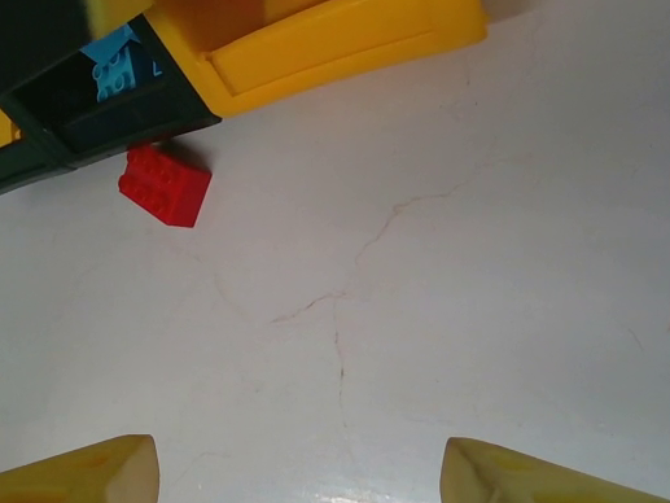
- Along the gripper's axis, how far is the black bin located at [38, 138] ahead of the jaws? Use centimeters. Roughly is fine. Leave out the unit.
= 22
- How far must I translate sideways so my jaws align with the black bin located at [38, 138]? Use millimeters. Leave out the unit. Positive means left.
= 148
